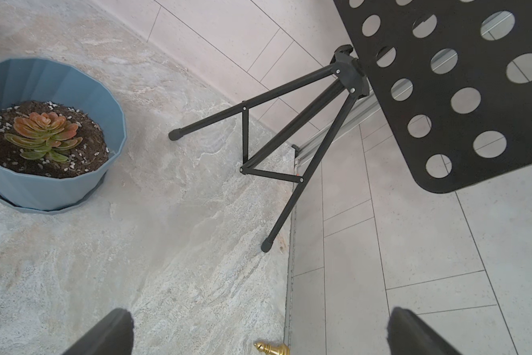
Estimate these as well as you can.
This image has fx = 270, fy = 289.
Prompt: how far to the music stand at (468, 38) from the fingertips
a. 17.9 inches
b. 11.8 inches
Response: b

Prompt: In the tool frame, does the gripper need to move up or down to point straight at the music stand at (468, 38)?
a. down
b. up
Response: b

